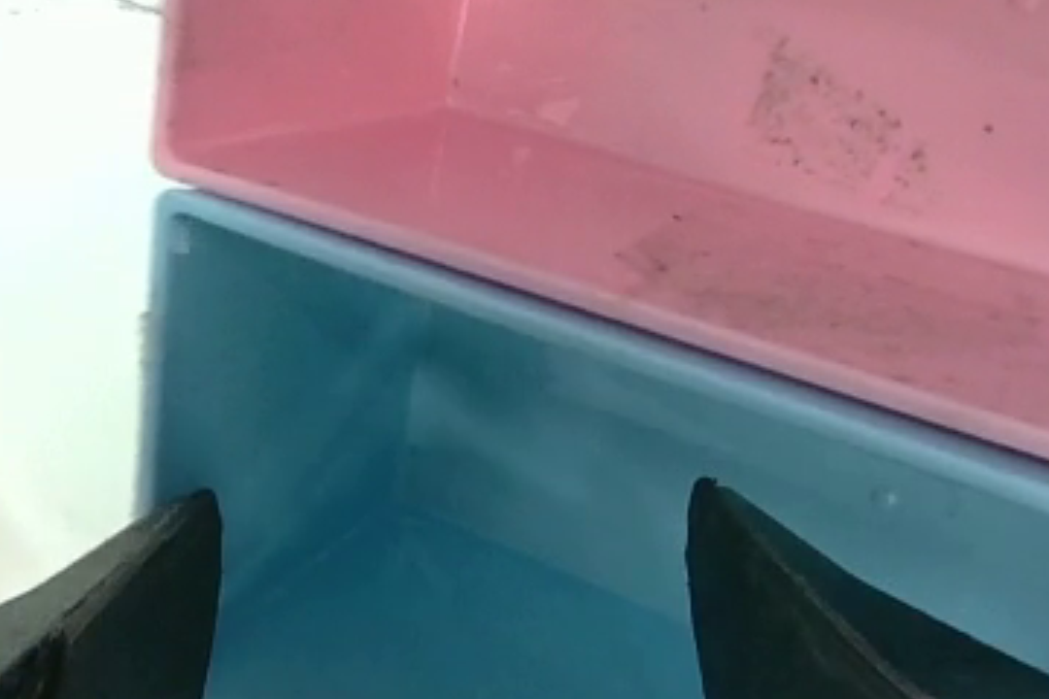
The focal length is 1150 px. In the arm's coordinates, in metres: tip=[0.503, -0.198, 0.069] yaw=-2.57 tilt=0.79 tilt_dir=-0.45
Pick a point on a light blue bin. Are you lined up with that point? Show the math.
Light blue bin: at (456, 464)
Going straight down, the gripper lands at: (587, 422)
Offset right in the picture ≈ -0.024 m
Offset up in the picture ≈ -0.011 m
Picture right, in the arm's axes = (cos(yaw), sin(yaw)) = (cos(-2.57), sin(-2.57)) = (-0.841, -0.541)
Picture up, in the arm's axes = (-sin(yaw), cos(yaw)) = (0.541, -0.841)
Move = offset right · picture right + offset up · picture up = -0.024 · (-0.841, -0.541) + (-0.011) · (0.541, -0.841) = (0.014, 0.022) m
New position = tip + move = (0.503, -0.198) + (0.014, 0.022) = (0.517, -0.176) m
Length of the move = √(0.014² + 0.022²) = 0.026 m
Lined up (within 0.02 m)? 0.026 ≥ 0.02, so no
